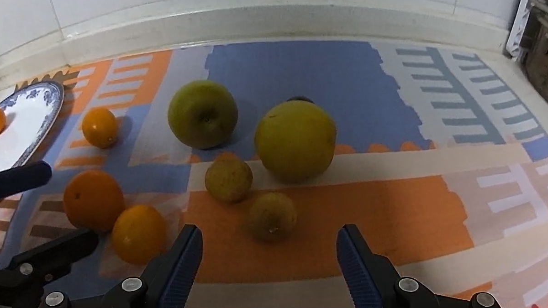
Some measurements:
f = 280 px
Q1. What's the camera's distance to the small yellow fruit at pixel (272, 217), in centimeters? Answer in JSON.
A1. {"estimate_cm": 14.0}

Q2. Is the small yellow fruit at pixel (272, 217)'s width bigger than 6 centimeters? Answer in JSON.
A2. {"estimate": false}

